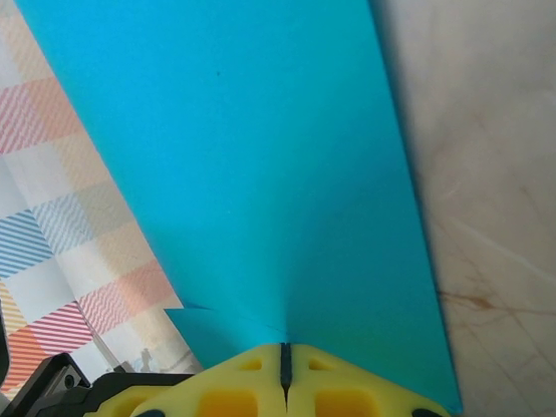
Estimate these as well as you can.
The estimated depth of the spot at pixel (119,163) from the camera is 0.129 metres.
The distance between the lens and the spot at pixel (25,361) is 0.632 metres.
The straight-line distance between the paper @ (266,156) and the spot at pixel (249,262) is 0.033 metres.
